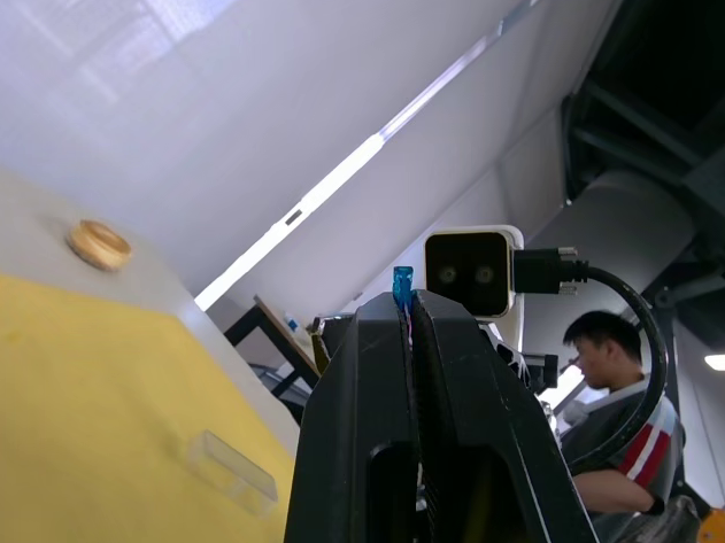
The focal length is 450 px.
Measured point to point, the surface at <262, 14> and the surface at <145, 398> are 0.780 metres apart.
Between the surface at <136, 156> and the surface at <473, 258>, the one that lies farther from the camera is the surface at <136, 156>.
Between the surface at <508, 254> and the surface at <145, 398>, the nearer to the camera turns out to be the surface at <508, 254>.
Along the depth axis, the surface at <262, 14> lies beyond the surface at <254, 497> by 0.476 metres.
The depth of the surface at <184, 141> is 0.932 metres.
